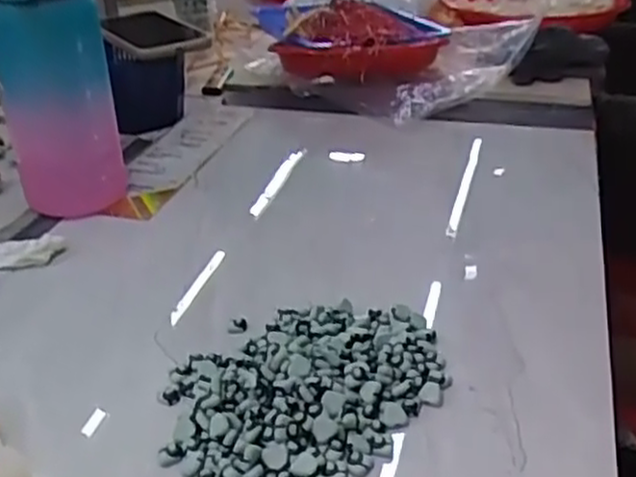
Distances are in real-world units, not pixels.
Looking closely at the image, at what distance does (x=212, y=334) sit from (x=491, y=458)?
17.8cm

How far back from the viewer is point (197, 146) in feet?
2.285

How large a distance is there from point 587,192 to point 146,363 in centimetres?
36.8

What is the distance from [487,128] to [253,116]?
237 millimetres

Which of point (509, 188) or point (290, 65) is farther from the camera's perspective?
point (290, 65)

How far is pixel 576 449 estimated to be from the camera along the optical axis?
362 mm

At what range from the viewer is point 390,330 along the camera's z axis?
428mm

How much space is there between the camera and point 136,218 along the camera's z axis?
22.96 inches

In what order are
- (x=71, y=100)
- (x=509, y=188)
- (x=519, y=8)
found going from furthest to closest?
(x=519, y=8)
(x=509, y=188)
(x=71, y=100)

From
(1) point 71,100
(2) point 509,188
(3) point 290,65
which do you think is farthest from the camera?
(3) point 290,65

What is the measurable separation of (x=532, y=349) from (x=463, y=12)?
0.704 metres

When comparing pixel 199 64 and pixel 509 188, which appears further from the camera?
pixel 199 64

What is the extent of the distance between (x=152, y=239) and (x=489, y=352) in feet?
0.862

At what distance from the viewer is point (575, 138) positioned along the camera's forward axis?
2.248 feet

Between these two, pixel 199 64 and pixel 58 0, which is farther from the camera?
pixel 199 64

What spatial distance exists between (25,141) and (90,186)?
57mm

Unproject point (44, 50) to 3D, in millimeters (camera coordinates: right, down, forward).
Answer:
(-190, -131, 521)

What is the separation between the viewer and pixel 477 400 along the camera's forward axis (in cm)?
39.0

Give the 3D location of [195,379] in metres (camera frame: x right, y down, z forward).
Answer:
(-0.066, 0.076, 0.403)

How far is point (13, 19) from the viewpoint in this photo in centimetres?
50.7

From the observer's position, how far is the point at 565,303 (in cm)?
46.5

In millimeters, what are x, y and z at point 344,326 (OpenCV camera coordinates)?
(16, 51, 431)

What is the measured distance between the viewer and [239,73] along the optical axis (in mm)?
894
